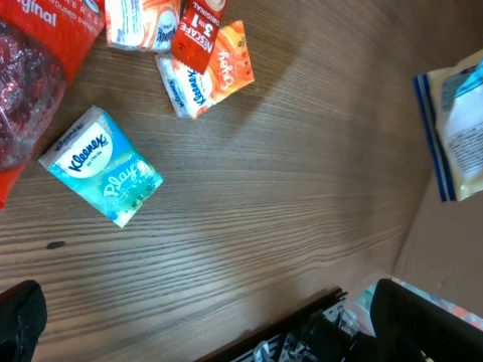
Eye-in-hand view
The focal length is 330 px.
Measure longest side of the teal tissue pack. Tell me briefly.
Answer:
close to 7.2 cm
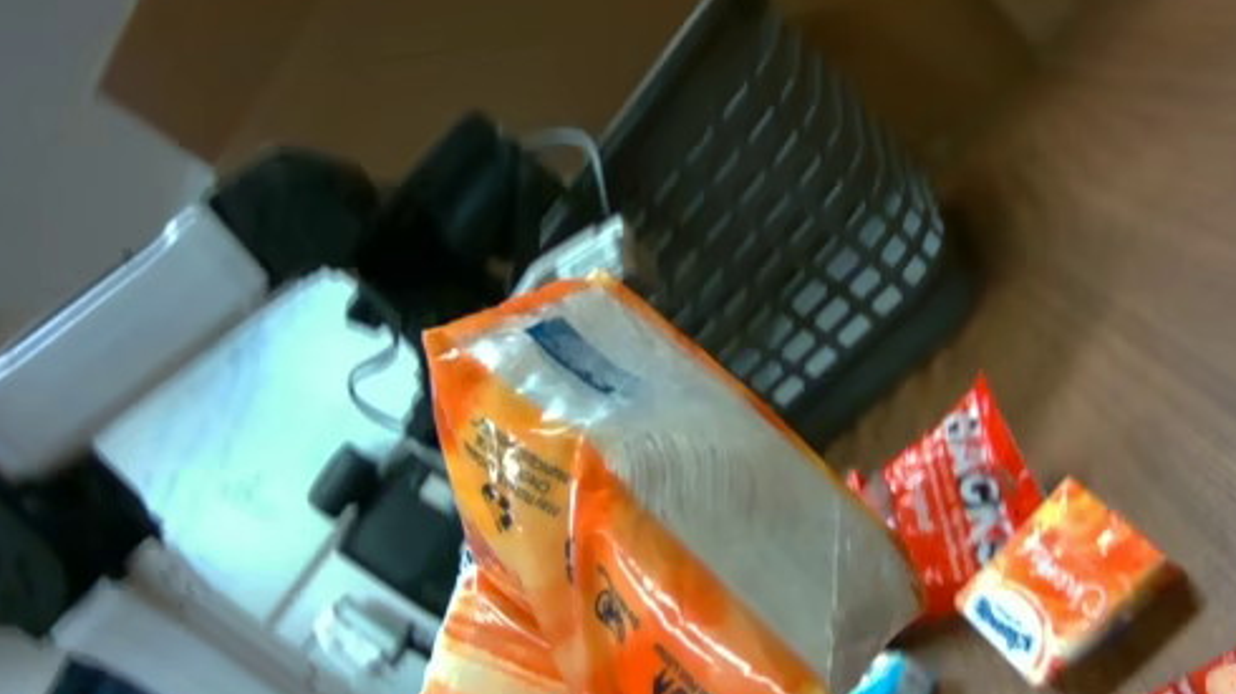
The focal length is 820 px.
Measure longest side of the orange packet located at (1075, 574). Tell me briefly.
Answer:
close to 7.2 cm
